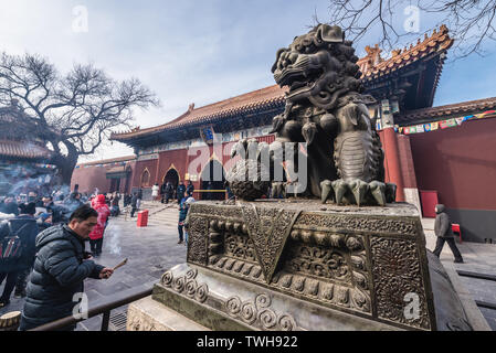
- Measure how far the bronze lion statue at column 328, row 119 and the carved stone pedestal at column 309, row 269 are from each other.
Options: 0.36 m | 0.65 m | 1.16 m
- 1.16 m
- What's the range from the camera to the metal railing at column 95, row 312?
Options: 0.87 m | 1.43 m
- 1.43 m
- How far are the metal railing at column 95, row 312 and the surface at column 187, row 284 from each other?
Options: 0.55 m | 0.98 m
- 0.55 m
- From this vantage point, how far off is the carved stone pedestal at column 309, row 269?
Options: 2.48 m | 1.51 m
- 1.51 m
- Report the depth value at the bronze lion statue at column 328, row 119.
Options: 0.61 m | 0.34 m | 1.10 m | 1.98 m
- 1.98 m
